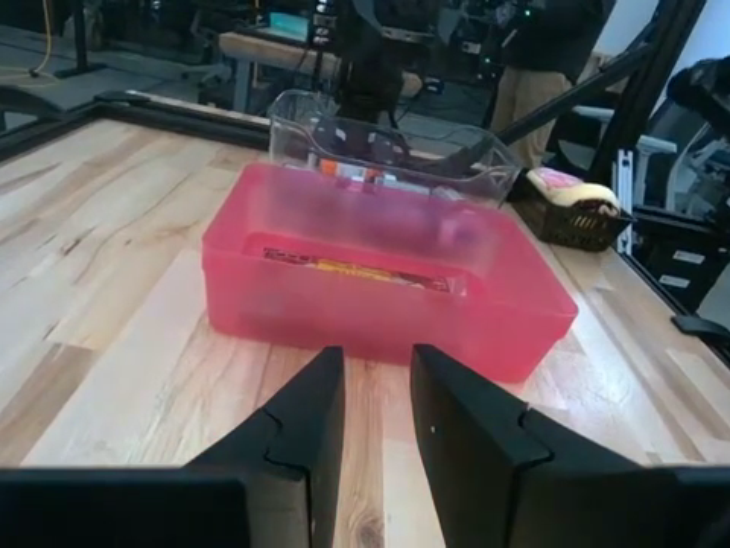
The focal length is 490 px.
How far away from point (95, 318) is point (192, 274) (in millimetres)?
89

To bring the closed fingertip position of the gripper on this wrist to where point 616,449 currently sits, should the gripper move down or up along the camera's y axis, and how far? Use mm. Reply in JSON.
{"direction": "down", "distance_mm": 95}

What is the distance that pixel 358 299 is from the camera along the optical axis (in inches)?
12.56

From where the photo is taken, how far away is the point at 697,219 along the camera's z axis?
805mm

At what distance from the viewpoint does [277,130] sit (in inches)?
19.40

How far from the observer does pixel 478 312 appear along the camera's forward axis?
32.4 cm

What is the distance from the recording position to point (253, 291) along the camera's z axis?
1.037 ft

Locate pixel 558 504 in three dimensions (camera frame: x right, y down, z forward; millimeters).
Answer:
(20, 23, 51)

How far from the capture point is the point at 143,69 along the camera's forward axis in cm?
485.6

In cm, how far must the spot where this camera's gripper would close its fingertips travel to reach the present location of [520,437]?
4.7

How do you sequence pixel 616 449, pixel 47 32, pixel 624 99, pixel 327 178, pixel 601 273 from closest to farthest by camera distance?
pixel 616 449, pixel 327 178, pixel 601 273, pixel 624 99, pixel 47 32

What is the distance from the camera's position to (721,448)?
35.6 centimetres

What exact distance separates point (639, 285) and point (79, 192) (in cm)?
61.9

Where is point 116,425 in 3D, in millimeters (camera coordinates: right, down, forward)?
(-134, 81, 255)

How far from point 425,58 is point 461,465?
1.559 feet

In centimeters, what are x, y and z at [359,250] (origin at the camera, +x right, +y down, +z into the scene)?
(-0.6, -2.4, 49.5)

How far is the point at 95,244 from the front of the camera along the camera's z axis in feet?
1.32

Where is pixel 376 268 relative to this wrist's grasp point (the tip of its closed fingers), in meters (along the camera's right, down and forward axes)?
(0.005, -0.025, 0.325)

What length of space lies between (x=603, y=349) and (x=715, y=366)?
114mm

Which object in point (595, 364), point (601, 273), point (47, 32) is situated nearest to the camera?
point (595, 364)

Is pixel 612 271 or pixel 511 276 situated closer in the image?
pixel 511 276

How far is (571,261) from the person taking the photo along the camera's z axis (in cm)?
60.3

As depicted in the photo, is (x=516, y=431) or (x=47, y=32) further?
(x=47, y=32)

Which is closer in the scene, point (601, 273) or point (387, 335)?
point (387, 335)

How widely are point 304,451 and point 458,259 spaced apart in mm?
457

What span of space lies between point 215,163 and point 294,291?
38.2 cm

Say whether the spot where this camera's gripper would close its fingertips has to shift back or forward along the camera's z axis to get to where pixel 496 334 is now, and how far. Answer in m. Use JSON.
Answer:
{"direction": "forward", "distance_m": 0.226}
